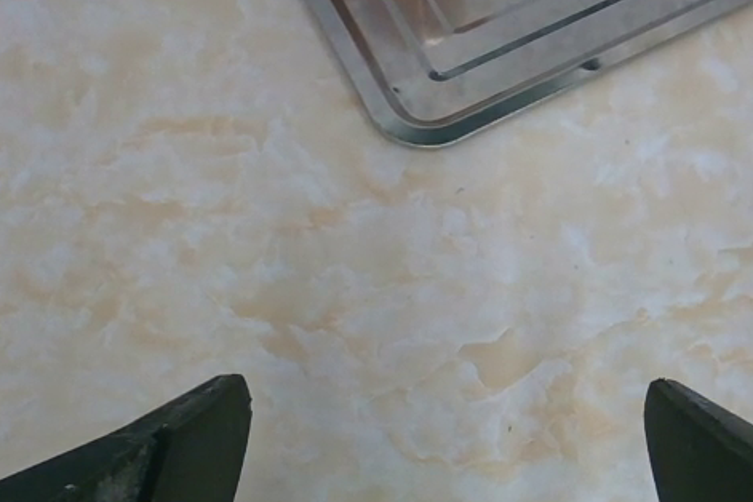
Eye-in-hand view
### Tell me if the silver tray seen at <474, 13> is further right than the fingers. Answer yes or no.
yes

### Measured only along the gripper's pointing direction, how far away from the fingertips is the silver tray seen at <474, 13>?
Approx. 31.4 cm.

